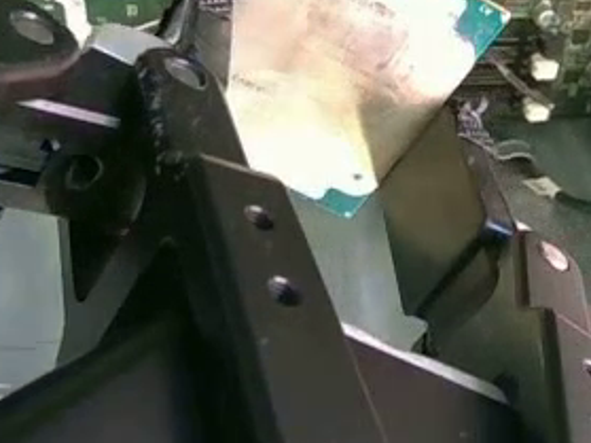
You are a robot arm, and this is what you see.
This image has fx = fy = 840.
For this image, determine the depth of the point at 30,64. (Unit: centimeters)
approx. 9.6 cm
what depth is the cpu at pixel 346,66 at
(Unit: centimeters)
approx. 14.4 cm
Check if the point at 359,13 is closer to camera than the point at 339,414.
nope
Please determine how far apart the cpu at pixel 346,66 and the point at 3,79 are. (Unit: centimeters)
approx. 6.8 cm
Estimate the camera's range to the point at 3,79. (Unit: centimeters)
approx. 9.1 cm
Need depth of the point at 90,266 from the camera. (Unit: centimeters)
approx. 10.7 cm
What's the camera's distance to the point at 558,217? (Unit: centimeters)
approx. 31.6 cm
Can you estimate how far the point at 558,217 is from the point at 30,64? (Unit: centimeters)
approx. 25.5 cm
